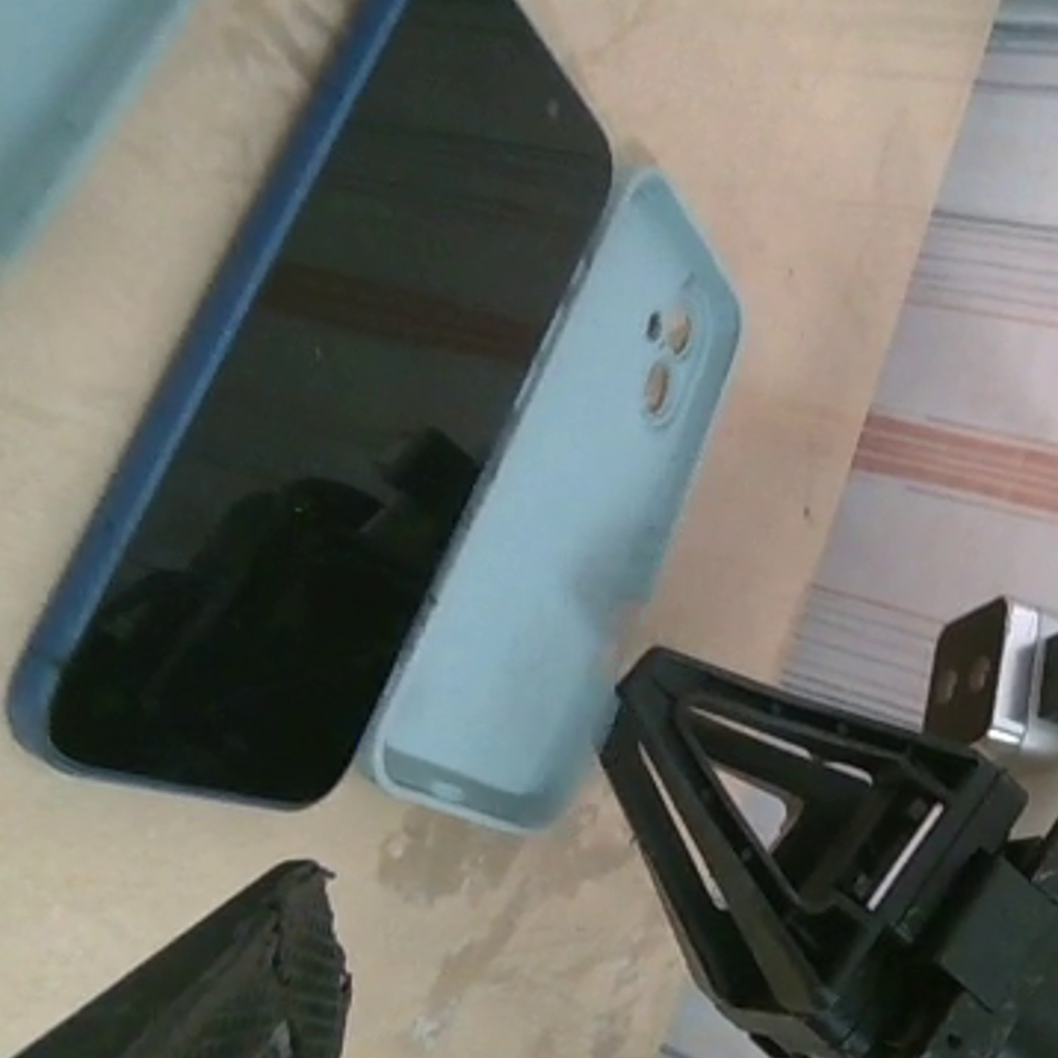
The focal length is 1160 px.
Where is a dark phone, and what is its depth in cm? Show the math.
Location: (240, 601)
Edge pixels: (150, 781), (528, 25)
Span in pixels = sqrt((528 - 150)^2 + (781 - 25)^2) = 845 px
Actual span: about 14.6 cm
Depth = focal length * actual span / span in pixels = 1160 * 14.6 / 845 = 20.0 cm
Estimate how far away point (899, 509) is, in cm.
52.9
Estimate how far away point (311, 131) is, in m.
0.178
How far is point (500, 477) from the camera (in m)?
0.254
